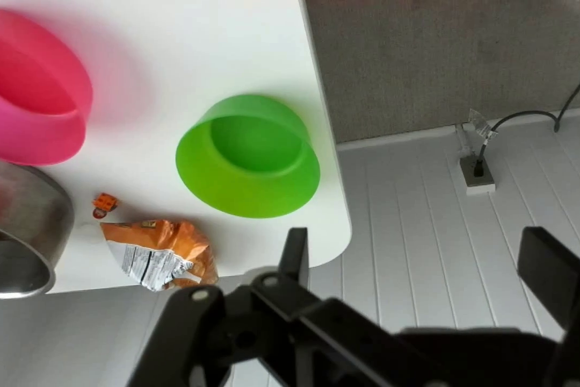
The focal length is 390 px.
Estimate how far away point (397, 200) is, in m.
1.148
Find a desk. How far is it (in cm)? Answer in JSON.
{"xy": [237, 49], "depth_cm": 29.9}
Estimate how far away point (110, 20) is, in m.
0.281
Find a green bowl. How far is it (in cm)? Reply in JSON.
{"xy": [255, 156], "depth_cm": 37.7}
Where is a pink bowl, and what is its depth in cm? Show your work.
Position in the image: (35, 89)
Edges: (44, 27), (44, 165)
Size in pixels = 165 − 27 = 138 px
Physical size ≈ 10.6 cm
Distance = focal length × physical size / size in pixels = 390 × 10.6 / 138 = 30.0 cm
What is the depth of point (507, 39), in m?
1.085
